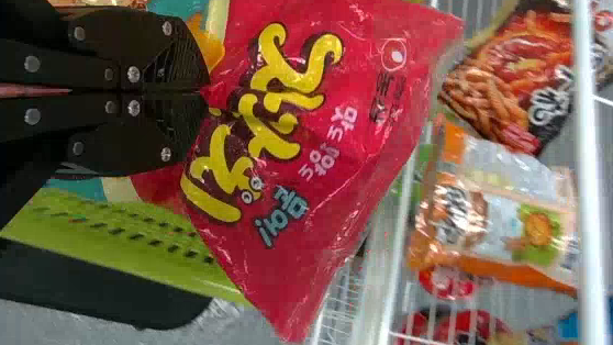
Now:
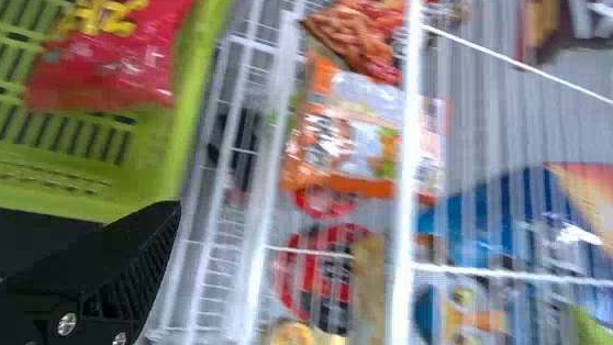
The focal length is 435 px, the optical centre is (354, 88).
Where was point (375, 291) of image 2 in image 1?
out of view
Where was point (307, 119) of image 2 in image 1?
[437, 191]
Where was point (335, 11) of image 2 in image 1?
[464, 73]
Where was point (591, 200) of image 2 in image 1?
out of view
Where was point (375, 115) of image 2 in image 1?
[511, 189]
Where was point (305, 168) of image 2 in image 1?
[435, 246]
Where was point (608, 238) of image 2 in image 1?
out of view
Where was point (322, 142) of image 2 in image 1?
[454, 217]
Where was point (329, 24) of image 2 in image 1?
[456, 87]
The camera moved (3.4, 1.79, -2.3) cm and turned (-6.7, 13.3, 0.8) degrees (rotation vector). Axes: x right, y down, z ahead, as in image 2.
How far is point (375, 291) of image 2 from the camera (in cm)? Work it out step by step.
Match in image 1: out of view, so can't triangulate
Depth ≈ 47.1 cm
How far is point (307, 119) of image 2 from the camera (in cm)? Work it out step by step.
Match in image 1: (437, 191)
Lens distortion: small
Corrected for the turn = (437, 191) rotated by (6.7, -13.3, -0.8) degrees = (335, 137)
Parallax in x = 335 − 307 = 28 px
Pixels from centre = 335 − 354 = -19 px
Depth = (focal length × move right − pixels from centre × move ahead) ÷ parallax = (435 × 3.4 − (-19) × (-2.3)) ÷ 28 = (1479 − 43.7) ÷ 28 = 1435.3 ÷ 28 = 51.3 cm
